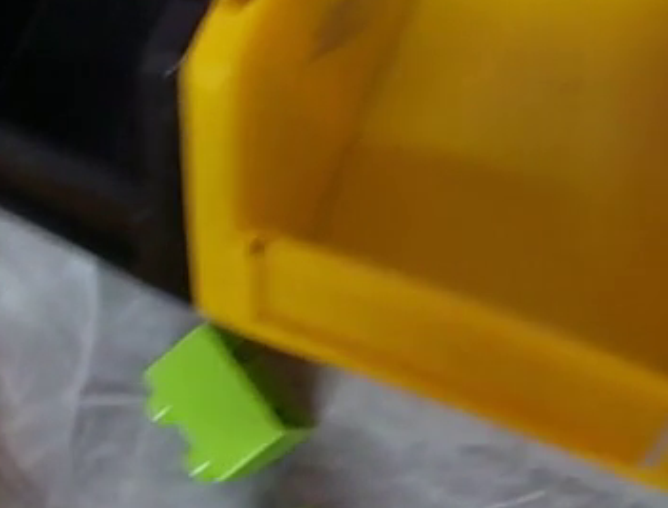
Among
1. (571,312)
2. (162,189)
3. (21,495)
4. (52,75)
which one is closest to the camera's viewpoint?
(162,189)

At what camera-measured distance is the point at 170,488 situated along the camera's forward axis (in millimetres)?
208

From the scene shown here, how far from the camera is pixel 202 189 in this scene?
156mm

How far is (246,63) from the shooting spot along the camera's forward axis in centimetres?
14.0

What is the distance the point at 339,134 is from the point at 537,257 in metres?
0.058

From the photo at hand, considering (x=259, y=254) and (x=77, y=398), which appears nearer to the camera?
(x=259, y=254)

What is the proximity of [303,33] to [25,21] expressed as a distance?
0.426ft

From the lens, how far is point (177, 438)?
21.0 centimetres

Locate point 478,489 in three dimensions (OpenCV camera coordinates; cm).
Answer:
(3.5, 5.9, 19.1)

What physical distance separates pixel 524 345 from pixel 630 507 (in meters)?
0.066

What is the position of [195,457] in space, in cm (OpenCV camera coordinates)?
(-3.3, 4.7, 18.0)

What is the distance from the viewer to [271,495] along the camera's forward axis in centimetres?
20.2

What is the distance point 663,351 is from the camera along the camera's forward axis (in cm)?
18.5

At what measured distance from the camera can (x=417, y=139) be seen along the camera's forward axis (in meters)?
0.207

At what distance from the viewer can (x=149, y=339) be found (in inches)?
8.54

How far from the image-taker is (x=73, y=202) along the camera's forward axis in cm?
18.4

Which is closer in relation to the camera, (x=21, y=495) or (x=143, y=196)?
(x=143, y=196)

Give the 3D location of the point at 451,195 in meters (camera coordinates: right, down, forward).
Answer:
(0.030, -0.015, 0.202)

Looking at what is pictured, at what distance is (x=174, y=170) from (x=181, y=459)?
8.8 cm

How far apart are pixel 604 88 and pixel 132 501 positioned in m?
0.169

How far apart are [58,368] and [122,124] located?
0.073 m

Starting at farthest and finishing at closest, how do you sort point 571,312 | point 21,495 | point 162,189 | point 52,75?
point 52,75 → point 21,495 → point 571,312 → point 162,189

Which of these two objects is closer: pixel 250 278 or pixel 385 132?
pixel 250 278
